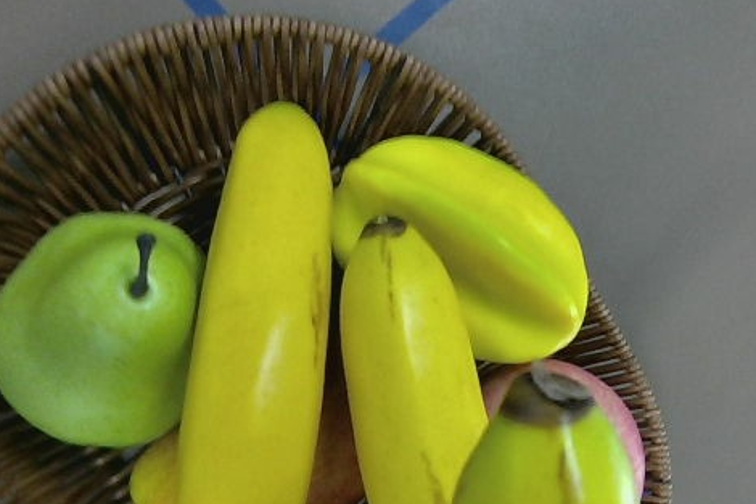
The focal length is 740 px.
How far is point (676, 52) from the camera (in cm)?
38.2
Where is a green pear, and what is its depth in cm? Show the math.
Location: (87, 334)
Edges: (71, 441), (106, 213)
Size in pixels = √((106 - 71)² + (441 - 213)²) = 231 px
Actual size ≈ 7.2 cm
Depth = focal length · actual size / size in pixels = 740 · 7.2 / 231 = 23.1 cm
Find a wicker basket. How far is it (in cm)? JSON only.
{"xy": [131, 129], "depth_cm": 26.7}
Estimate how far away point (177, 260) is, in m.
0.23
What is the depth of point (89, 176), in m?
0.26
